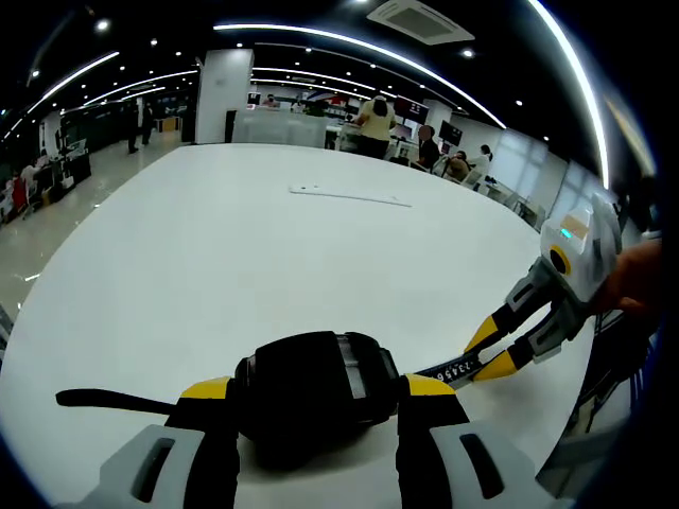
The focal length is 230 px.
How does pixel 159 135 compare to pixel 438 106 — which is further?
pixel 438 106

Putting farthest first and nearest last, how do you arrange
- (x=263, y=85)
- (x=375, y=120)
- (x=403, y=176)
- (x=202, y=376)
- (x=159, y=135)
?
1. (x=263, y=85)
2. (x=159, y=135)
3. (x=375, y=120)
4. (x=403, y=176)
5. (x=202, y=376)

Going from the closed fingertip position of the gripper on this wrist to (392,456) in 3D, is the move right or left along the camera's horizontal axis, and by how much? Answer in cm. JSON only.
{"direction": "right", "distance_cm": 4.2}

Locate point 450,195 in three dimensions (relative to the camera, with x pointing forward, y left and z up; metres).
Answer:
(0.788, -0.499, 0.303)

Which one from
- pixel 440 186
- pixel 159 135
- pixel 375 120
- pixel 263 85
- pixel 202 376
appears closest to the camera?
pixel 202 376

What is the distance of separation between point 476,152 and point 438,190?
6546 mm

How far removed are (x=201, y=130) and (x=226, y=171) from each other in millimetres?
5501

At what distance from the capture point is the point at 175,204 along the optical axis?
320mm

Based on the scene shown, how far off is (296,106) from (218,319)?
649.8cm

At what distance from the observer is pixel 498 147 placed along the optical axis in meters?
4.235

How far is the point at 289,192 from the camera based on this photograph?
1.389 feet

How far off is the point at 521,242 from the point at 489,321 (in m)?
0.740

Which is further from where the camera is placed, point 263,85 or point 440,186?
point 263,85

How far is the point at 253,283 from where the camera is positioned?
0.221 meters

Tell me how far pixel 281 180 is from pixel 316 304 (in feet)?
1.182

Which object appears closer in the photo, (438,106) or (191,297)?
(191,297)

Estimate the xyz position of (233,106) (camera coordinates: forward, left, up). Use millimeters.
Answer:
(4083, 2307, 3990)

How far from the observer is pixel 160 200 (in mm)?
320

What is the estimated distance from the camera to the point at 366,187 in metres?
0.558

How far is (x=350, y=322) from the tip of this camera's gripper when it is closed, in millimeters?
95

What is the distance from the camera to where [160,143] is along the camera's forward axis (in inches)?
141.53

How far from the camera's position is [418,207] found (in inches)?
20.75

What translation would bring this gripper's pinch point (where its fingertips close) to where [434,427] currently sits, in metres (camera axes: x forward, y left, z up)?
(-0.057, -0.034, 0.003)

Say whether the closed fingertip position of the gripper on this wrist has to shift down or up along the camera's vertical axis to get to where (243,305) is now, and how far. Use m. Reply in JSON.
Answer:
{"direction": "up", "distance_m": 0.025}

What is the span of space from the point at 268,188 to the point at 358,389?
42.9 cm

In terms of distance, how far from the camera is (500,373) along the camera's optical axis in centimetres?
14.7

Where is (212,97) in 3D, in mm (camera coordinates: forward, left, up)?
(3697, 2791, 4172)
